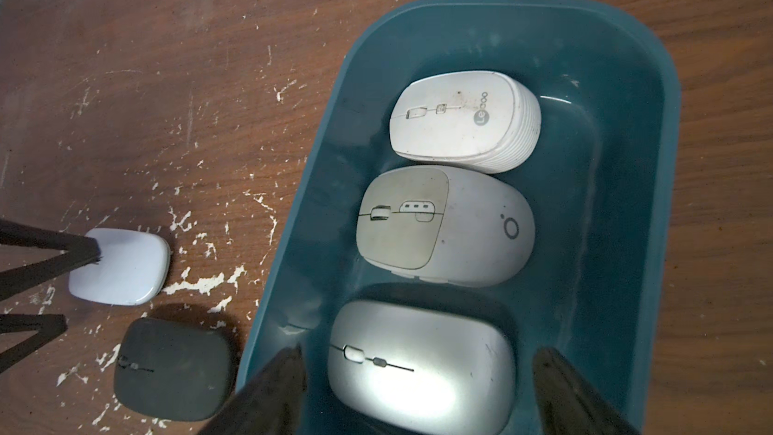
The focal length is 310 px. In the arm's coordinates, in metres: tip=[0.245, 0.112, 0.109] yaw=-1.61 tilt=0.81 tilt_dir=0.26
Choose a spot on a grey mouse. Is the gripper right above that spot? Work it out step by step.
Grey mouse: pixel (421, 369)
Going straight down, the gripper lands at: (456, 338)
Gap right in the image ~ -0.017 m
Gap up in the image ~ -0.014 m
Image right, in the arm's axes = (cos(yaw), sin(yaw)) = (cos(-1.61), sin(-1.61)) = (-0.039, -0.999)
Image up, in the arm's axes = (-sin(yaw), cos(yaw)) = (0.999, -0.039)
Move = gap right * image right + gap up * image up = -0.017 * (-0.039, -0.999) + (-0.014) * (0.999, -0.039) = (-0.013, 0.018) m
Goal = tip + move = (0.245, 0.112) + (-0.013, 0.018) = (0.232, 0.130) m
Length of the move = sqrt((-0.013)**2 + 0.018**2) = 0.022 m
Lined up (within 0.02 m)? 0.022 >= 0.02, so no
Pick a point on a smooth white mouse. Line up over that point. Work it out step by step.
Smooth white mouse: pixel (446, 224)
Going straight down, the gripper lands at: (456, 338)
Gap right in the image ~ 0.000 m
Gap up in the image ~ 0.054 m
Image right, in the arm's axes = (cos(yaw), sin(yaw)) = (cos(-1.61), sin(-1.61)) = (-0.039, -0.999)
Image up, in the arm's axes = (-sin(yaw), cos(yaw)) = (0.999, -0.039)
Move = gap right * image right + gap up * image up = 0.000 * (-0.039, -0.999) + 0.054 * (0.999, -0.039) = (0.054, -0.002) m
Goal = tip + move = (0.245, 0.112) + (0.054, -0.002) = (0.299, 0.110) m
Length of the move = sqrt(0.054**2 + (-0.002)**2) = 0.054 m
Lined up before moving (within 0.02 m)? 0.054 >= 0.02, so no
